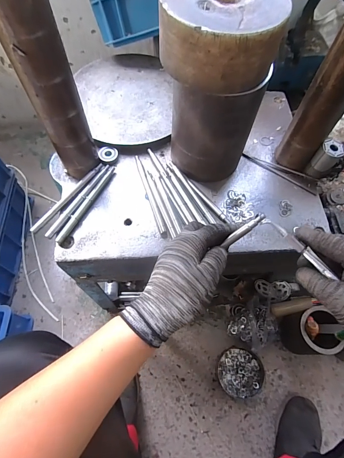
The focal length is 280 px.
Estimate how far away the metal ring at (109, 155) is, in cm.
51.3
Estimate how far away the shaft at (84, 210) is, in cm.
47.2
